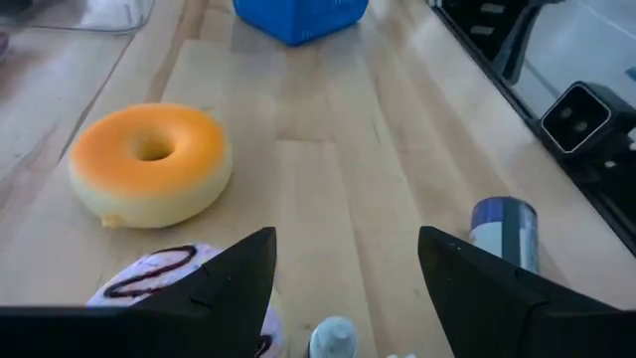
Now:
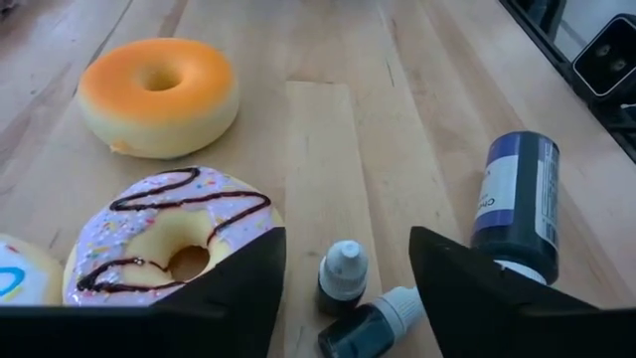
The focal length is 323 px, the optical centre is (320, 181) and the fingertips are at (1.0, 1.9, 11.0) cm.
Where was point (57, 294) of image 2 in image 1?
out of view
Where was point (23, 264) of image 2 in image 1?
out of view
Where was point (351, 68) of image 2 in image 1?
[338, 125]
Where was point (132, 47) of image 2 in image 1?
[122, 114]
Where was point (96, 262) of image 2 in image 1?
out of view
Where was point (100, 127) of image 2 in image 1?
[92, 200]
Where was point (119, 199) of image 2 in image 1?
[114, 284]
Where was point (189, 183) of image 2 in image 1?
[186, 263]
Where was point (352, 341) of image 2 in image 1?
out of view
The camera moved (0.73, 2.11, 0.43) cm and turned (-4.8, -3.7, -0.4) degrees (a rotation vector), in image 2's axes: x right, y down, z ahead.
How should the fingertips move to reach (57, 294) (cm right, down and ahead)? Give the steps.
Match in image 1: out of view, so can't triangulate
Estimated depth ≈ 10.8 cm
Right of the camera = (x - centre x) × depth / focal length = (57 - 320) × 10.8 / 323 = -8.8 cm
Down from the camera = (y - centre y) × depth / focal length = (294 - 181) × 10.8 / 323 = 3.8 cm
From the fingertips = (right, down, depth) - fingertips = (-8.8, 3.8, 10.8) - (1.0, 1.9, 11.0) = (-9.8, 1.9, -0.2) cm
Is that point where the fingertips would close? no
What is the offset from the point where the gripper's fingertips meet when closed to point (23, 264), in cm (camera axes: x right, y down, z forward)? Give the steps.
Match in image 1: out of view, so can't triangulate
Estimated depth ≈ 10.8 cm
Right of the camera ≈ -10.1 cm
Down from the camera ≈ 2.8 cm
From the fingertips = (right, down, depth) - fingertips = (-10.1, 2.8, 10.8) - (1.0, 1.9, 11.0) = (-11.1, 0.9, -0.2) cm
Is that point where the fingertips would close? no
